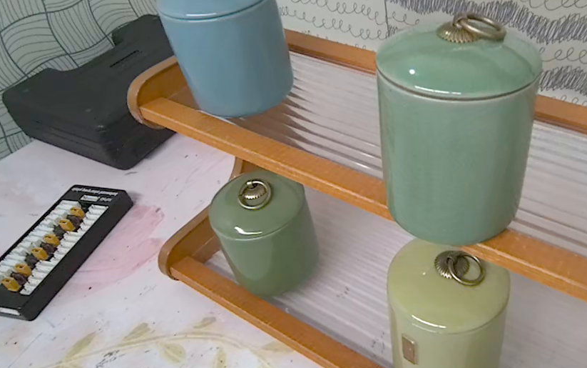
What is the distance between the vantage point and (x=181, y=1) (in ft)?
1.13

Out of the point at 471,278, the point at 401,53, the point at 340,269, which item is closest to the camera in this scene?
the point at 401,53

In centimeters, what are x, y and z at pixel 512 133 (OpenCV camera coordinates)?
(10.0, -2.2, 20.4)

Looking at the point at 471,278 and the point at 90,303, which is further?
the point at 90,303

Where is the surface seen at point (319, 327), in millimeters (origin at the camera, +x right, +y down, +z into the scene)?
(25, 113, 415)

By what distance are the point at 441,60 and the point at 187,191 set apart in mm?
434

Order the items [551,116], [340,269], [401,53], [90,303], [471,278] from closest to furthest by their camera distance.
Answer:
[401,53] < [471,278] < [551,116] < [340,269] < [90,303]

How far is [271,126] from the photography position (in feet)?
1.20

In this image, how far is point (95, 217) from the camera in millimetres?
568

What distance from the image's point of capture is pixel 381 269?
43.9 centimetres

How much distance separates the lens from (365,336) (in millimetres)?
395

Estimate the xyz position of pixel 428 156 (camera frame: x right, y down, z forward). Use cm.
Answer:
(6.3, -1.2, 21.4)

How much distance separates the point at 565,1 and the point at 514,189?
321 millimetres

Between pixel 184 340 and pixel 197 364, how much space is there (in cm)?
2.8

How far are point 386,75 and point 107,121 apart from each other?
0.46 m

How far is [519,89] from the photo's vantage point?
19.1cm

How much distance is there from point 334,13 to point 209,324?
416 mm

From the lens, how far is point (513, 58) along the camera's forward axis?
196 mm

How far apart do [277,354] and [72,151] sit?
1.303 ft

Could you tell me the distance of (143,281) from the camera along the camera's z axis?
20.05 inches

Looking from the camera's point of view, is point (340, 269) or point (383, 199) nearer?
point (383, 199)

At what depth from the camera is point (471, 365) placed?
0.925 feet

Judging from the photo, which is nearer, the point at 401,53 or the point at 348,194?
the point at 401,53
